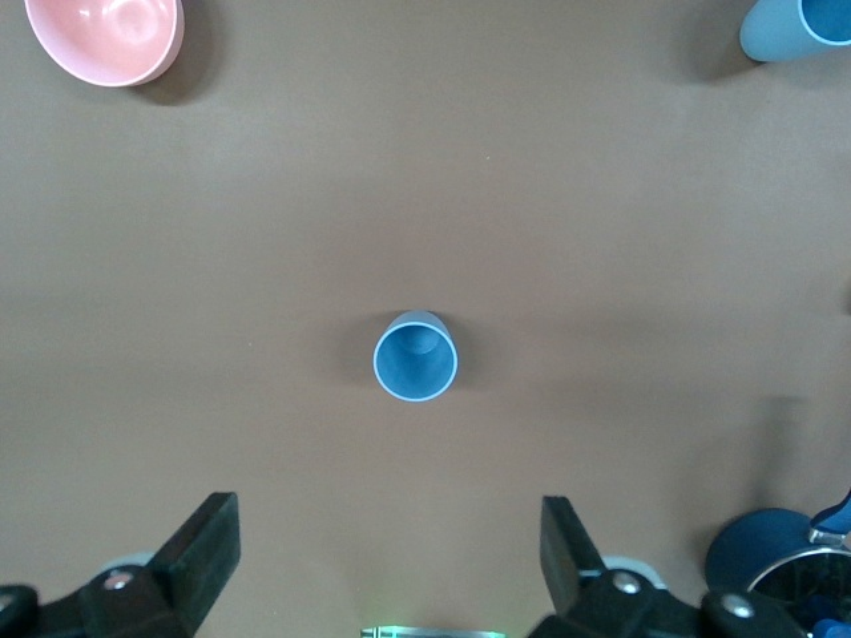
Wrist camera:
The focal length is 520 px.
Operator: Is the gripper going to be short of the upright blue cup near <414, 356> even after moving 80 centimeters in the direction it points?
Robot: no
